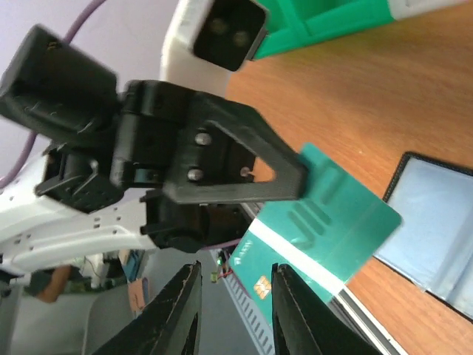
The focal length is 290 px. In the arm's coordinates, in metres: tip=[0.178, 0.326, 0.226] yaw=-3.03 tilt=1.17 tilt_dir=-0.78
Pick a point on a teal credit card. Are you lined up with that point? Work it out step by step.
Teal credit card: pixel (326, 233)
Going straight down, the gripper lands at: (334, 279)
Offset right in the picture ≈ 0.001 m
Offset up in the picture ≈ 0.018 m
Picture right, in the arm's axes = (cos(yaw), sin(yaw)) = (cos(-3.03), sin(-3.03)) = (-0.994, -0.111)
Picture up, in the arm's axes = (-sin(yaw), cos(yaw)) = (0.111, -0.994)
Move = offset right · picture right + offset up · picture up = 0.001 · (-0.994, -0.111) + 0.018 · (0.111, -0.994) = (0.001, -0.018) m
Goal = tip + move = (0.178, 0.326) + (0.001, -0.018) = (0.179, 0.308) m
Length of the move = √(0.001² + (-0.018)²) = 0.018 m
Lined up (within 0.02 m)? 0.018 < 0.02, so yes
